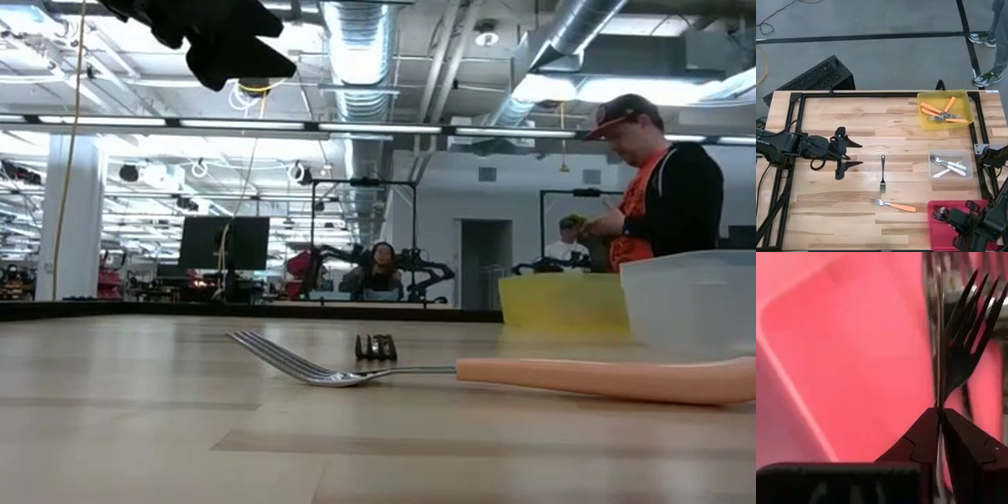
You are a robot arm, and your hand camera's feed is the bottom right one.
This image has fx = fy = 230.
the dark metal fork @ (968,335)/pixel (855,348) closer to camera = dark metal fork @ (968,335)
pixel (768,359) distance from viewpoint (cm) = 15.7
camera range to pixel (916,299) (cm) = 12.8
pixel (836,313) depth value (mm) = 142
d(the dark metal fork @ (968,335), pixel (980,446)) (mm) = 67
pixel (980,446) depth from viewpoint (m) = 0.064
